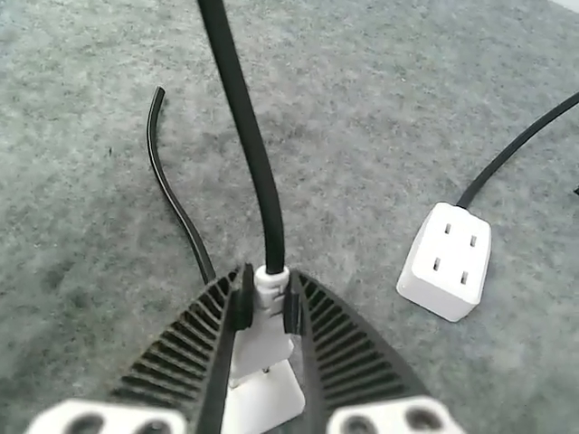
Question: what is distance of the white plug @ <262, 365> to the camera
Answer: 0.139 m.

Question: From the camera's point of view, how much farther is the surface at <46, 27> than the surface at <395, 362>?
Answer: 0.163 m.

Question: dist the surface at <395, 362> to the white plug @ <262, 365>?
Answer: 0.061 m.

